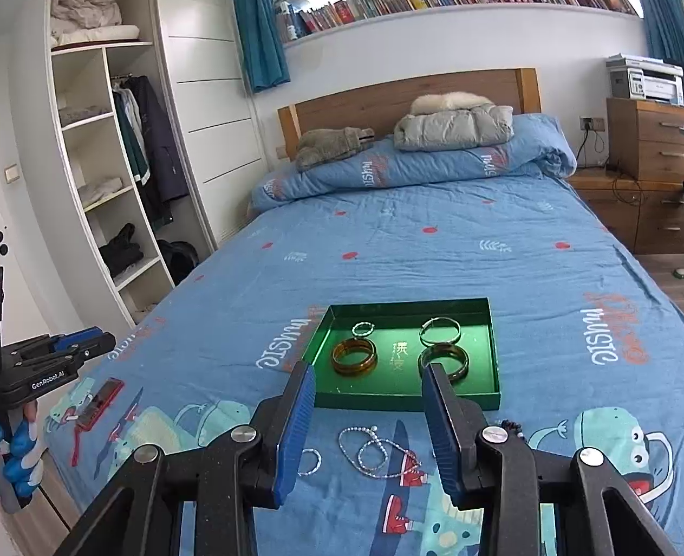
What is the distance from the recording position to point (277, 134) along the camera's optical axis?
6.863ft

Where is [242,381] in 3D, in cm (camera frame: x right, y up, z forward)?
(-18.0, -18.3, 55.8)

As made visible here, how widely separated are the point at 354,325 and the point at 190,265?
1457 millimetres

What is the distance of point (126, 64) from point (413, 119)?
1.655 m

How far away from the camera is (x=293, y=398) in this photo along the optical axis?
0.305 ft

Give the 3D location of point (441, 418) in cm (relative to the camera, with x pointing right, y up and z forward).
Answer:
(2.7, -4.0, 8.5)

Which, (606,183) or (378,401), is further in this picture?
(606,183)

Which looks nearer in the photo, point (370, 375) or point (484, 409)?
point (484, 409)

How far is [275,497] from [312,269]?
83.7 cm

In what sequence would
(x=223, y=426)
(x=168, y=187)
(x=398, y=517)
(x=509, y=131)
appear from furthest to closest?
(x=168, y=187) > (x=509, y=131) > (x=223, y=426) > (x=398, y=517)

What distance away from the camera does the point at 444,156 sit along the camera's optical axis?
1.347 meters

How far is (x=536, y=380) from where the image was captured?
0.394 metres

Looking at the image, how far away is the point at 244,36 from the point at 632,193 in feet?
8.180

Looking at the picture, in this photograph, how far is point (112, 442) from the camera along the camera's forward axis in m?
0.477

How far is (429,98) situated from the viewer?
1428 mm

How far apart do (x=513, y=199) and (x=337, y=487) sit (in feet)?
3.616

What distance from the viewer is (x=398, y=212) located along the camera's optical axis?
1.146m

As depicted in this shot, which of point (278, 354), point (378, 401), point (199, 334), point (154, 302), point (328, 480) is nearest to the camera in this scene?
point (328, 480)

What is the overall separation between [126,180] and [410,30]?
1.709 meters

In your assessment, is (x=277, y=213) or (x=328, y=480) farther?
(x=277, y=213)

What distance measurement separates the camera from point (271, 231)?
131.5 cm

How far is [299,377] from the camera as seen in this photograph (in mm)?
105

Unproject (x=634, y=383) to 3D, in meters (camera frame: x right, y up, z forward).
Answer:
(0.406, -0.148, 0.315)
